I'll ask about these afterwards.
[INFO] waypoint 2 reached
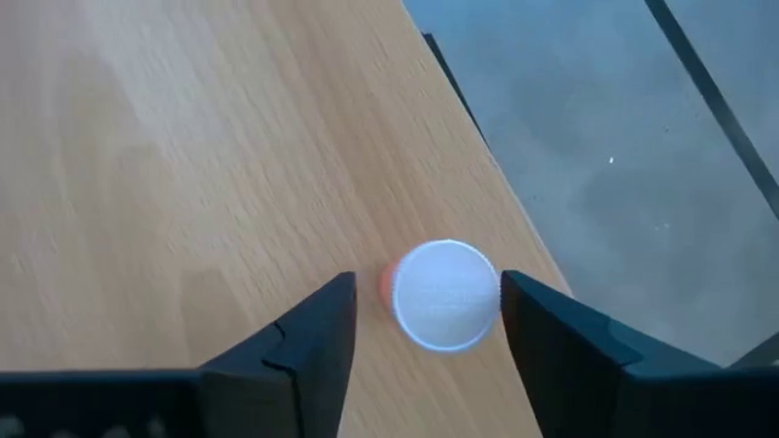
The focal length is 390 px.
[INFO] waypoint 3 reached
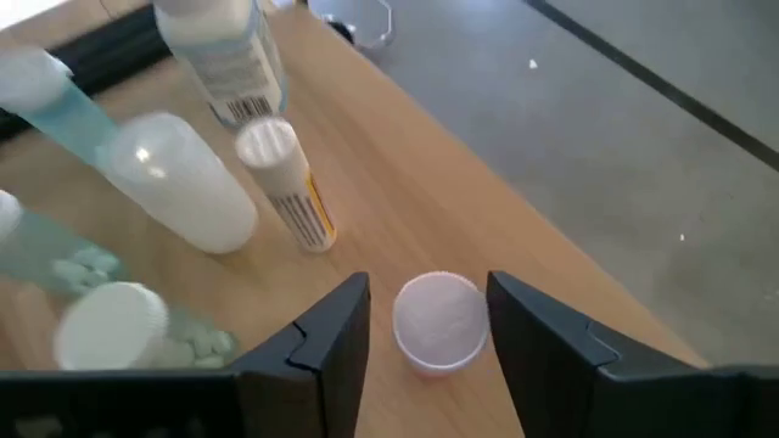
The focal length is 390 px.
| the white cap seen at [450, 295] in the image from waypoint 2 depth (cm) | 9.4 |
